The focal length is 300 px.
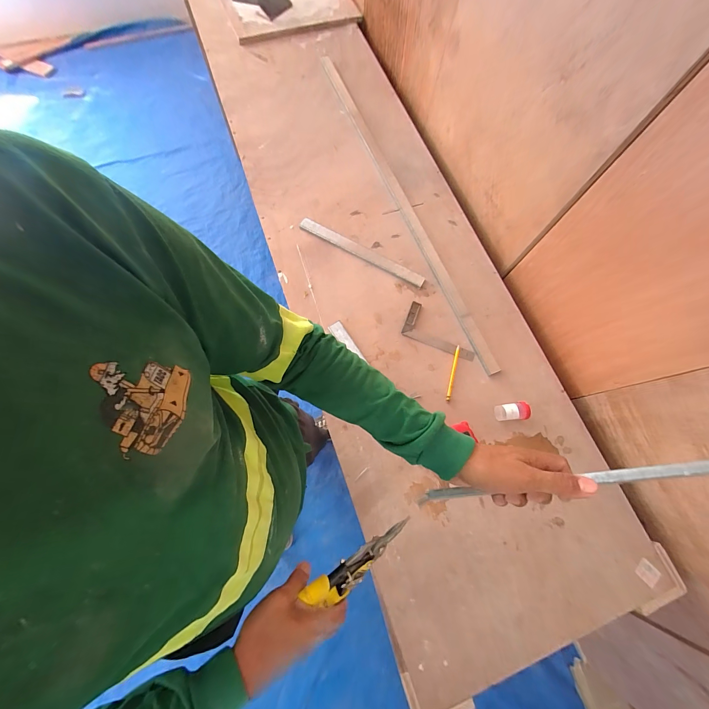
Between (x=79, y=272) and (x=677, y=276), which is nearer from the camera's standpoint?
(x=79, y=272)

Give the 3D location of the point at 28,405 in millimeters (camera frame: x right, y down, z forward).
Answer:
(-172, 27, 161)

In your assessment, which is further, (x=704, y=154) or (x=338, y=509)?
(x=338, y=509)

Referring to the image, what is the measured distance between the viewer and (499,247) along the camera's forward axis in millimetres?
861

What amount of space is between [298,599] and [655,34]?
2.998 feet

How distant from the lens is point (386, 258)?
84.8 centimetres

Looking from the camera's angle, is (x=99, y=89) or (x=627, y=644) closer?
(x=627, y=644)

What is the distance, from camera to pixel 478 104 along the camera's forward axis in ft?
2.498

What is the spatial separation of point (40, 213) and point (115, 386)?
0.340ft

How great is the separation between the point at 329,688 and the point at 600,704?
98.2 centimetres

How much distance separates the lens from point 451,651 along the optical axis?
59.9cm

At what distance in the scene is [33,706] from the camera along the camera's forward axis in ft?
0.569

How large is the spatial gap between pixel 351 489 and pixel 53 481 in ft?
1.912

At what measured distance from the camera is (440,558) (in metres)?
0.642

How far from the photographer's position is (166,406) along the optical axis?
228 millimetres

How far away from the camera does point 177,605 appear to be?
10.31 inches

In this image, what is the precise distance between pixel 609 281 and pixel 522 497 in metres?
0.513

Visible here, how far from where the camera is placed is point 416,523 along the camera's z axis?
66.1cm

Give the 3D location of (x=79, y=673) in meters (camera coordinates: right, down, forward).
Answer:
(-0.176, 0.204, 0.195)

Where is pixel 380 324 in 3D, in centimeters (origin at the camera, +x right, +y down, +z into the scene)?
(6.7, -7.7, 80.0)

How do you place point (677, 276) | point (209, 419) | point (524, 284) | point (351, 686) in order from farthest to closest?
point (351, 686) > point (524, 284) > point (677, 276) > point (209, 419)

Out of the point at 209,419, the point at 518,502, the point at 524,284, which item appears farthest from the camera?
the point at 524,284

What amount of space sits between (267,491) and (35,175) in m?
0.323
